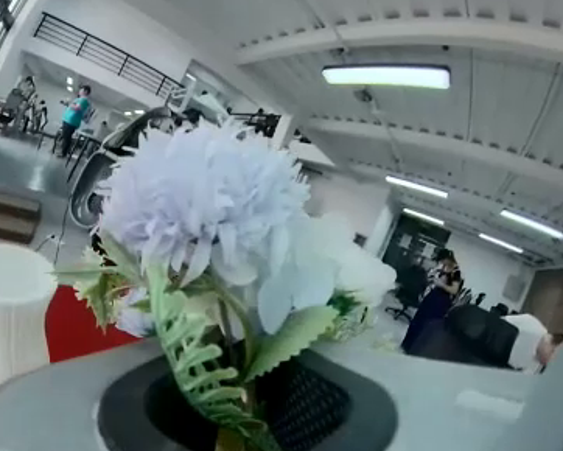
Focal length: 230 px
For my depth test, please say which of the surface at 361,98 and the surface at 325,182 is the farther object.
It's the surface at 325,182.
I'd like the distance from the camera to the surface at 58,356.
25 centimeters.
Between the surface at 109,162 and the surface at 117,66, what's closest to the camera?
The nearer one is the surface at 109,162.
Q: distance between the surface at 361,98 and the surface at 117,66?
~737 centimeters
How far away does the surface at 140,92 sit from the point where this was shot?
Roughly 607 centimeters.
Camera-to-surface at 358,168 range?
It's about 507 centimeters away.
What's the distance between the surface at 358,168 and the surface at 140,92?
It comes to 696 centimeters.
